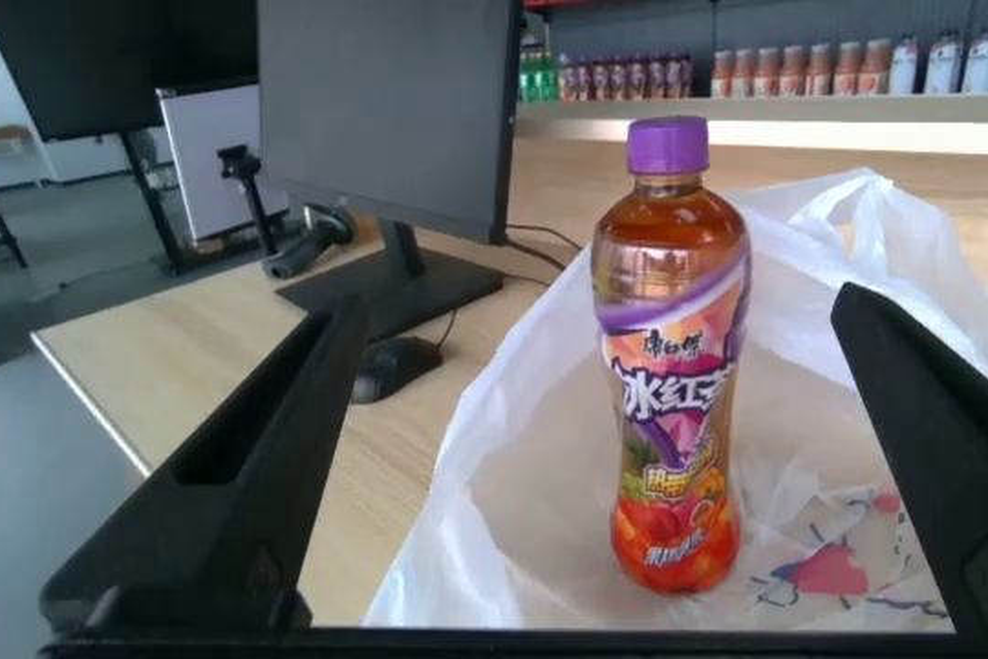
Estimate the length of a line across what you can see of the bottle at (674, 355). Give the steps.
Actual span: about 5.2 cm
Opposite edges: (604, 355), (738, 355)
Span in pixels = 738 - 604 = 134 px
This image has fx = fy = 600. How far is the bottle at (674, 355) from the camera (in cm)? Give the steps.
Depth = focal length * actual span / span in pixels = 600 * 5.2 / 134 = 23.3 cm
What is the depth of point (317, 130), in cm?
66.6
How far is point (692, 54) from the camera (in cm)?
213.6
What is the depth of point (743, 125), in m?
0.45
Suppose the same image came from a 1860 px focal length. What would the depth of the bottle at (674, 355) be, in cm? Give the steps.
Depth = focal length * actual span / span in pixels = 1860 * 5.2 / 134 = 72.2 cm
